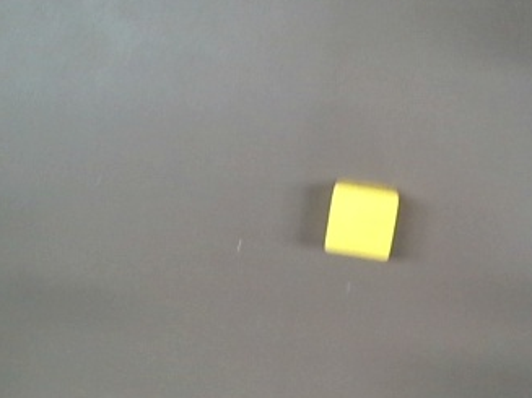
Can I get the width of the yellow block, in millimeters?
51 mm
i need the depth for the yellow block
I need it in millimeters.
481 mm
